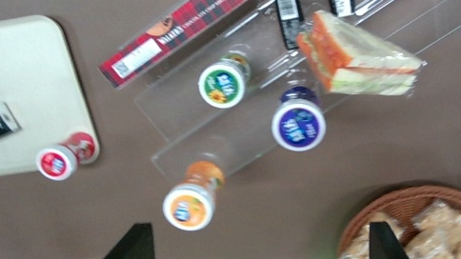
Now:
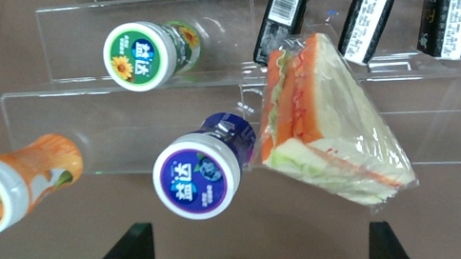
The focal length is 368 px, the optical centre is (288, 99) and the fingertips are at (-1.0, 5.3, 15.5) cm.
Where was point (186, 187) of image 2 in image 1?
[296, 132]
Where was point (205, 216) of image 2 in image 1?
[314, 144]
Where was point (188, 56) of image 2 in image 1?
[245, 71]
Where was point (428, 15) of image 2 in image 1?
out of view
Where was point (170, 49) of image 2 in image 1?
[237, 69]
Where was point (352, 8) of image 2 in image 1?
out of view
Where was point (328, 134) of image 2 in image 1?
[355, 55]
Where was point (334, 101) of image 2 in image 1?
[349, 40]
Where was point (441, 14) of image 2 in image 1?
out of view
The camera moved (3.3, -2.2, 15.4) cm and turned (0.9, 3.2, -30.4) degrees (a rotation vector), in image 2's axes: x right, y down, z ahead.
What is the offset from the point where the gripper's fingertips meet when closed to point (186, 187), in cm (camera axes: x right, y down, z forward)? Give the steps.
In image 1: (296, 132)
Lens distortion: small
Without the rotation = (296, 132) rotated by (-0.9, -3.2, 30.4) degrees = (257, 132)
Parallax in x = 257 − 186 = 71 px
Pixels from centre = 257 − 288 = -31 px
Depth = (focal length × move right − pixels from centre × move ahead) ÷ parallax = (368 × 3.3 − (-31) × 15.4) ÷ 71 = (1214.4 − (-477.4)) ÷ 71 = 1691.8 ÷ 71 = 23.8 cm
Right of the camera = (x − centre x) × depth ÷ focal length = (186 − 288) × 23.8 ÷ 368 = -6.6 cm
Down from the camera = (y − centre y) × depth ÷ focal length = (187 − 99) × 23.8 ÷ 368 = 5.7 cm
From the fingertips = (right, down, depth) − fingertips = (-6.6, 5.7, 23.8) − (-1.0, 5.3, 15.5) = (-5.6, 0.4, 8.3) cm
Between the fingers? no
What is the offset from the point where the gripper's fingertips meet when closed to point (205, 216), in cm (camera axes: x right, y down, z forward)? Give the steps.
In image 1: (314, 144)
Lens distortion: small
Without the rotation = (314, 144) rotated by (-0.9, -3.2, 30.4) degrees = (267, 151)
Parallax in y = 151 − 216 = -65 px
Pixels from centre = 151 − 99 = 52 px
Depth = (focal length × move down − pixels from centre × move ahead) ÷ parallax = (368 × (-2.2) − 52 × 15.4) ÷ (-65) = (-809.6 − 800.8) ÷ (-65) = -1610.4 ÷ (-65) = 24.8 cm
Right of the camera = (x − centre x) × depth ÷ focal length = (205 − 288) × 24.8 ÷ 368 = -5.6 cm
Down from the camera = (y − centre y) × depth ÷ focal length = (216 − 99) × 24.8 ÷ 368 = 7.9 cm
From the fingertips = (right, down, depth) − fingertips = (-5.6, 7.9, 24.8) − (-1.0, 5.3, 15.5) = (-4.6, 2.6, 9.3) cm
Between the fingers? no
